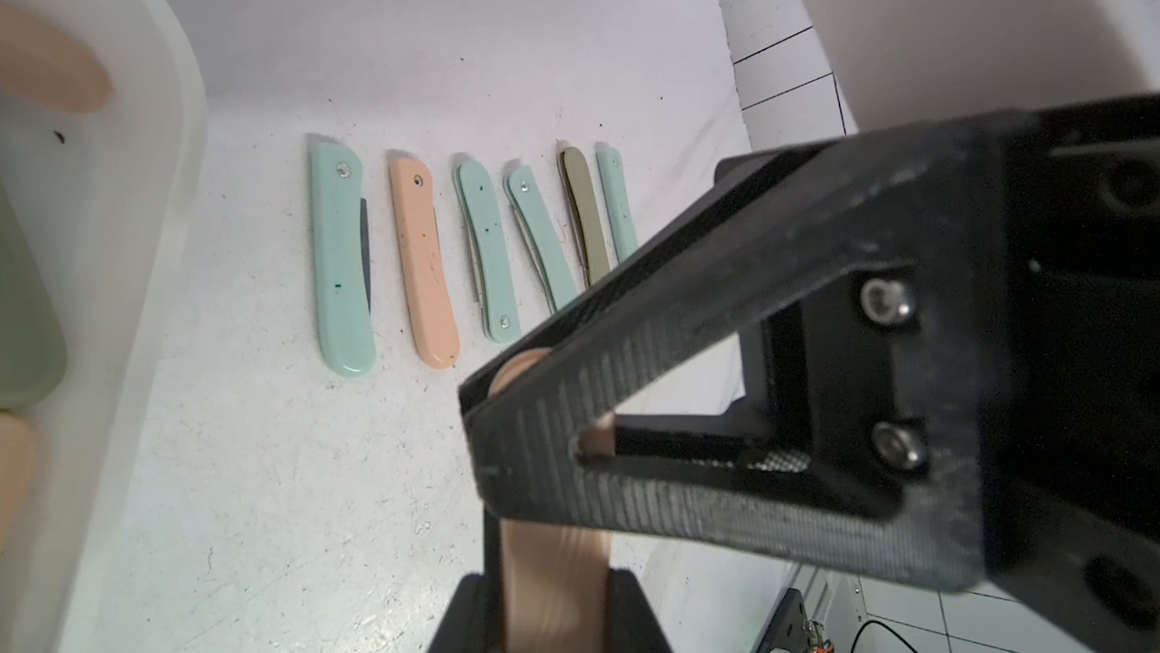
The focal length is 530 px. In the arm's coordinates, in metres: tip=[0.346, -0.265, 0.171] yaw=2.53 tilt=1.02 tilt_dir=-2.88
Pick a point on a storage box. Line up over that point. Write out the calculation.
Storage box: pixel (175, 151)
Where the gripper would land: (527, 593)
Offset right in the image: about -0.048 m
Offset up in the image: about 0.097 m
Image right, in the arm's axes = (cos(yaw), sin(yaw)) = (cos(2.53), sin(2.53)) = (-0.819, 0.574)
Image up, in the arm's axes = (-sin(yaw), cos(yaw)) = (-0.574, -0.819)
Move = offset right * image right + offset up * image up = -0.048 * (-0.819, 0.574) + 0.097 * (-0.574, -0.819) = (-0.016, -0.107) m
Target = tip + move = (0.346, -0.265) + (-0.016, -0.107) = (0.330, -0.372) m
Length of the move = sqrt((-0.016)^2 + (-0.107)^2) = 0.108 m
Lined up before the move (within 0.02 m)? 0.108 >= 0.02, so no
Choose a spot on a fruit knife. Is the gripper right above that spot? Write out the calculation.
Fruit knife: pixel (549, 643)
Where the gripper would land: (527, 593)
Offset right in the image: about -0.005 m (as if seen from straight overhead; perspective puts the point's pixel right of the landing spot)
Offset up in the image: about -0.003 m
Image right, in the arm's axes = (cos(yaw), sin(yaw)) = (cos(2.53), sin(2.53)) = (-0.819, 0.574)
Image up, in the arm's axes = (-sin(yaw), cos(yaw)) = (-0.574, -0.819)
Move = offset right * image right + offset up * image up = -0.005 * (-0.819, 0.574) + (-0.003) * (-0.574, -0.819) = (0.006, 0.000) m
Target = tip + move = (0.346, -0.265) + (0.006, 0.000) = (0.352, -0.265) m
Length of the move = sqrt(0.006^2 + 0.000^2) = 0.006 m
Lined up (within 0.02 m)? 0.006 < 0.02, so yes
